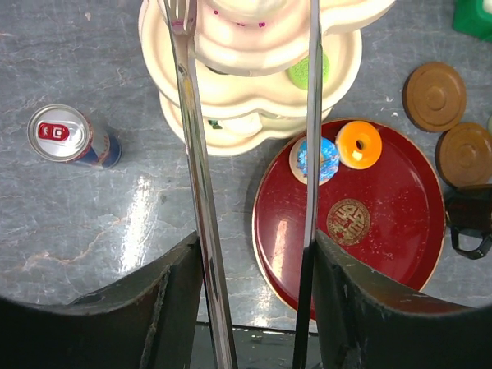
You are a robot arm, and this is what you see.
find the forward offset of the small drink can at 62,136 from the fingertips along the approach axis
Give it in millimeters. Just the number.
147

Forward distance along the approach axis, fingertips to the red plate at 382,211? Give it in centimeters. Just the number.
22.2

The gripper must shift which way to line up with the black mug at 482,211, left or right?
right

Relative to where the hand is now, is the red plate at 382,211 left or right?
right

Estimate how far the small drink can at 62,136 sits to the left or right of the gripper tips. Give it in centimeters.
17.5 to the left

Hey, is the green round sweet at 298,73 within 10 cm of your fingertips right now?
No.

